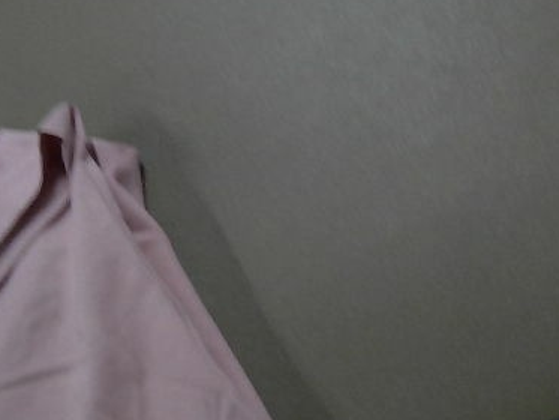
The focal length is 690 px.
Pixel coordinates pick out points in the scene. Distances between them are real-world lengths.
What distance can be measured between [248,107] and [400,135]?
58mm

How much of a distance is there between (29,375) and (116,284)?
0.157ft

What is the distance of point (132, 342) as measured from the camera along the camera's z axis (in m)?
0.238

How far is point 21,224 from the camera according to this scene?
26.5 cm

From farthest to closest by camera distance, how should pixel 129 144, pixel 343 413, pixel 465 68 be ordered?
pixel 129 144
pixel 465 68
pixel 343 413

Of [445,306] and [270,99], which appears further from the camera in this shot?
[270,99]

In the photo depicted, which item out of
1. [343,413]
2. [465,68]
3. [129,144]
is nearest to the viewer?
[343,413]

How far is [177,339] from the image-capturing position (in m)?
0.234

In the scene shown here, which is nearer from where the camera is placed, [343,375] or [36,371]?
[343,375]

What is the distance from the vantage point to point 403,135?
24.4 cm

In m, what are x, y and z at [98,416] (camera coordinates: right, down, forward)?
(-0.063, 0.072, 0.238)

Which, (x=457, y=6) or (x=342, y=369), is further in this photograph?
(x=457, y=6)

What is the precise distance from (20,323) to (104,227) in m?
0.048

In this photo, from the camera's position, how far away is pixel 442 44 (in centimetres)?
25.0

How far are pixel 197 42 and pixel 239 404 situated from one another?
5.44 inches

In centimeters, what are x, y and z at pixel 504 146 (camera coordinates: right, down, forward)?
(7.5, -2.1, 23.6)

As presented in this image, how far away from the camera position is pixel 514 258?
226mm

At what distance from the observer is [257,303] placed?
239 mm

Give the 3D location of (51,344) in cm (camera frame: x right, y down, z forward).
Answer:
(-8.3, 4.9, 24.8)

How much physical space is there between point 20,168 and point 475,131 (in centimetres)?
17.3

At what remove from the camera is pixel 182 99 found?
0.872 feet

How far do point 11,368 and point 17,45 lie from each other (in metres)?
0.133

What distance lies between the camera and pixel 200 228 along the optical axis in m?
0.251
